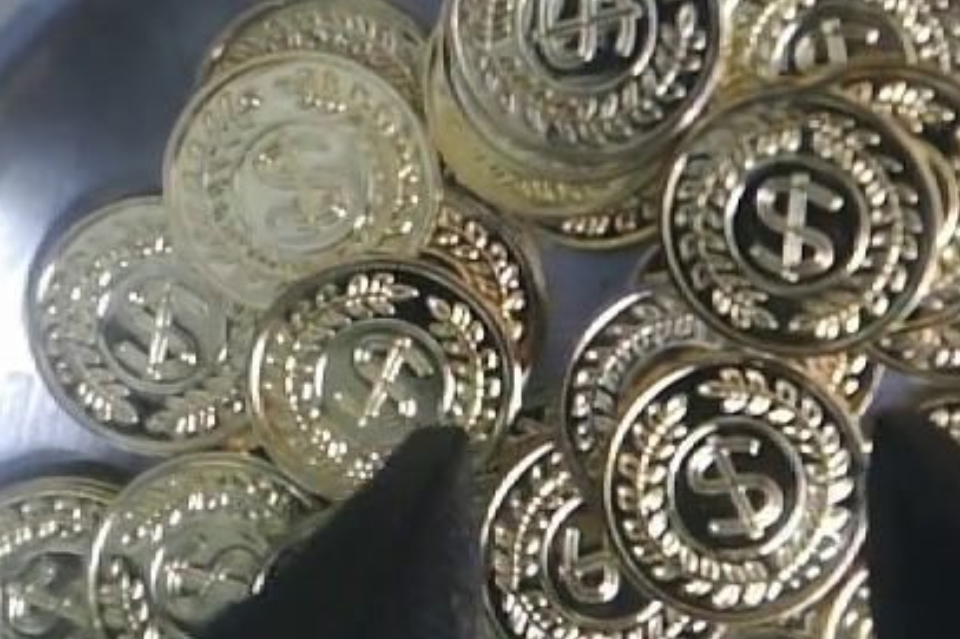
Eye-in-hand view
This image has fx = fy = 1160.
Q: If this photo were printed and then turned round through a full circle, which side would the plate at (55, 121) be on, left or right?
A: Left.
Q: Splitting the image down the middle and listing items per half, on which half's list, left or right, does the coin at (140, 345) appear?
A: Left.
